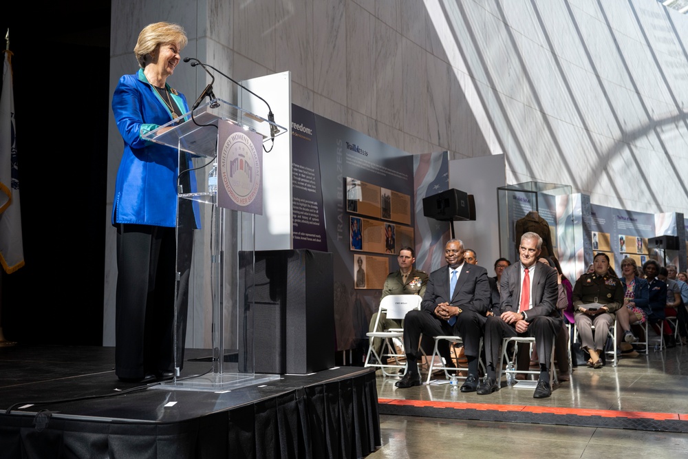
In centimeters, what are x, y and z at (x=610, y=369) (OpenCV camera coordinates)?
(274, 144, 671)

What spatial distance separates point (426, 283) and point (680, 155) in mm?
15367

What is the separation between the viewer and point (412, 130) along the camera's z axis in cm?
962

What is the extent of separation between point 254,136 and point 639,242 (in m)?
14.2

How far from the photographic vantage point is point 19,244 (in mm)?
5598

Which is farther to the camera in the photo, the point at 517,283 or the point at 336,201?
the point at 336,201

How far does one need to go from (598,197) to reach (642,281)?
746 centimetres

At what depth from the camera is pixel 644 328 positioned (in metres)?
9.12

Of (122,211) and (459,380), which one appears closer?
(122,211)

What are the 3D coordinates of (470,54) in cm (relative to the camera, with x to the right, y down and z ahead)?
(225, -309, 1155)

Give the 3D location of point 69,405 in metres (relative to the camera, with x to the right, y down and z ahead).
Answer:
(-0.90, 0.58, 2.14)

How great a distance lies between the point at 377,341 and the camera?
259 inches

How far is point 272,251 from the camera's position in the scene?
2996 mm

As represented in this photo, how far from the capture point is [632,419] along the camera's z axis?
12.6 ft

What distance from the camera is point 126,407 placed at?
6.95 feet

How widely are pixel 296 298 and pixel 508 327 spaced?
2.75 metres

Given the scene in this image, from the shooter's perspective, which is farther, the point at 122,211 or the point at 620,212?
the point at 620,212

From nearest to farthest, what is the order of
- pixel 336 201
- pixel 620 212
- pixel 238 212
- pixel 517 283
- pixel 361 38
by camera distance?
1. pixel 238 212
2. pixel 517 283
3. pixel 336 201
4. pixel 361 38
5. pixel 620 212

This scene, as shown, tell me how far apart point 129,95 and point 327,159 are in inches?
161

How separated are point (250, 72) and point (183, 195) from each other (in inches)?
159

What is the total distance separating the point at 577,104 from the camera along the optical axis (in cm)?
1546

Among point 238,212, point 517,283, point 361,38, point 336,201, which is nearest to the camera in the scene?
point 238,212

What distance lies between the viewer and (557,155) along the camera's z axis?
1462 cm
